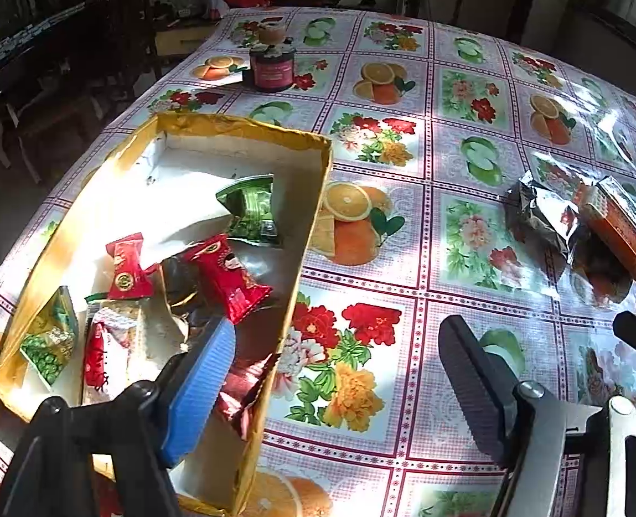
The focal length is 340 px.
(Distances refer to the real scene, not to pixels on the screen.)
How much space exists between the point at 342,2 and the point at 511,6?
1.123 meters

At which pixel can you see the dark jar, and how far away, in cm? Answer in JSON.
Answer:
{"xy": [273, 68], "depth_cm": 36.8}

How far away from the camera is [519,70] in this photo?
15.54 inches

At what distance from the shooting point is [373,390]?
7.91 inches

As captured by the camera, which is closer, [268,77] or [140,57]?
[268,77]

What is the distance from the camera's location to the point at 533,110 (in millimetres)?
363

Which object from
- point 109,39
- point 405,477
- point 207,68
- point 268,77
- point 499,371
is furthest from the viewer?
point 109,39

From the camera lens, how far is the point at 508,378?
0.075 metres

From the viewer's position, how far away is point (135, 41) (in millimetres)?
1209

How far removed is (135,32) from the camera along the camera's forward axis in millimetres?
1194

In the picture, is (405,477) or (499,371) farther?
(405,477)

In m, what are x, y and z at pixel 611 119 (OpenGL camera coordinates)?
(0.465, 0.212, -0.355)

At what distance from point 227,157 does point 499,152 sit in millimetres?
297

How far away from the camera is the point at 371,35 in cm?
44.4

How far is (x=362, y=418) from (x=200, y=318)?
0.116 meters

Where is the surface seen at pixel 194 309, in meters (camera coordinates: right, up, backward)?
(-0.077, -0.032, -0.203)

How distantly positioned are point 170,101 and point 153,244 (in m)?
0.229

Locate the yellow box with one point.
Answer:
(309, 223)

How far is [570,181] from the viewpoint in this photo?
0.320 m
